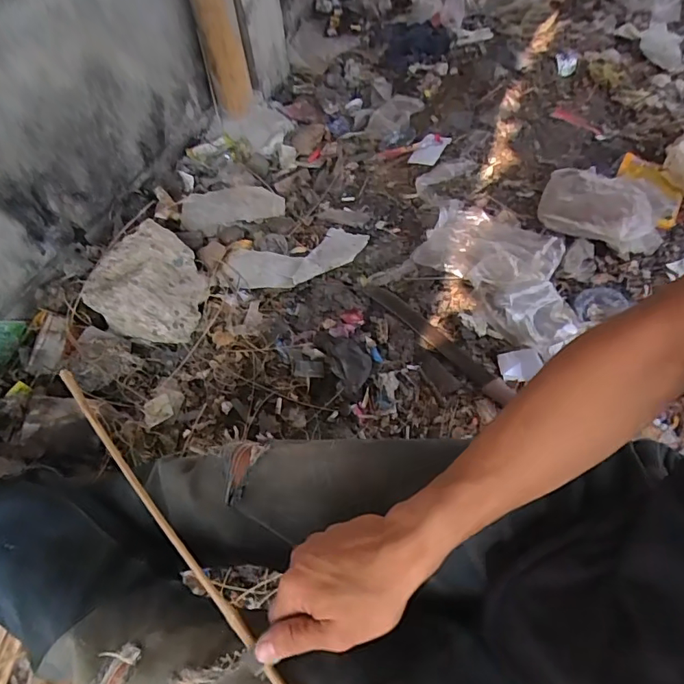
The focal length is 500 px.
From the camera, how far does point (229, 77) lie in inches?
46.05

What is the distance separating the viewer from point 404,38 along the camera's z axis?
145.1cm

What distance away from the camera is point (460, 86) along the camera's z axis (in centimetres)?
126.0

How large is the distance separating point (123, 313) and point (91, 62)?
1.543 ft

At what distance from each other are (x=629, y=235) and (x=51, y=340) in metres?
1.067

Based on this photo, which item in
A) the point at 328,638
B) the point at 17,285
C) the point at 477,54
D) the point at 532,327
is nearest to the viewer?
the point at 328,638

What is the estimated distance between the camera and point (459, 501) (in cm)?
36.9

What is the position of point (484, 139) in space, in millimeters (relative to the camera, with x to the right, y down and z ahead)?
(327, -465, 1152)

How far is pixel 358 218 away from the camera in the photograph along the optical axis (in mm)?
1095

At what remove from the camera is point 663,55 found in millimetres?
1240

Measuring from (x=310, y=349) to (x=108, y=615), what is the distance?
21.09 inches

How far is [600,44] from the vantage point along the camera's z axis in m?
1.329

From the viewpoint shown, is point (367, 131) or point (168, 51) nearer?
point (168, 51)

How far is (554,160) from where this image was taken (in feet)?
3.505

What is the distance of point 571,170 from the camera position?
1.045 m

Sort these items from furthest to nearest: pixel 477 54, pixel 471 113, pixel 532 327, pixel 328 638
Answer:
pixel 477 54 > pixel 471 113 > pixel 532 327 > pixel 328 638

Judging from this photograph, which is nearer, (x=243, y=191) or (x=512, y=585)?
(x=512, y=585)

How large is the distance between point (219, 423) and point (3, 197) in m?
0.534

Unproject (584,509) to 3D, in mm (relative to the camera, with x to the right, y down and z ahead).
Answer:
(191, 132, 394)

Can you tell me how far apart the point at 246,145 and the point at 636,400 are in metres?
1.100

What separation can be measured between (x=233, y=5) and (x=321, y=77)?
13.74 inches

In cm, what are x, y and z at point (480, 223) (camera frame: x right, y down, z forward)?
(27.4, -23.5, 99.6)

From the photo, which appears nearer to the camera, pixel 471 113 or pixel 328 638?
pixel 328 638
